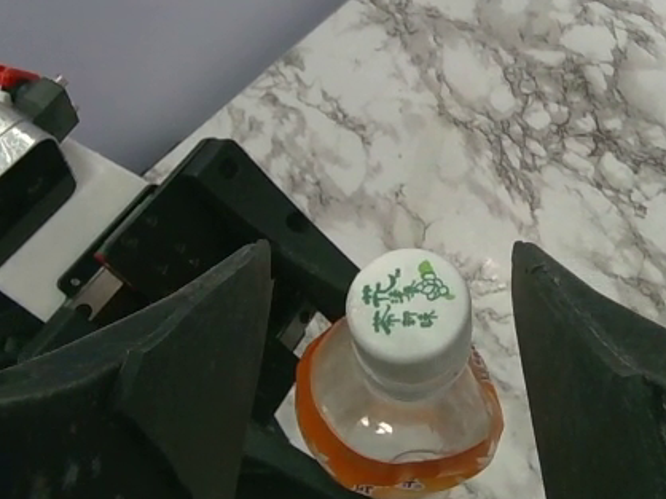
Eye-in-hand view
- If the picture were flipped upside down, would the whitish round plastic cap @ <410, 300> be below the bottle @ <399, 412>?
- yes
- If the photo is cropped starting at the upper edge, would the whitish round plastic cap @ <410, 300> be removed before the bottle @ <399, 412>?
- yes
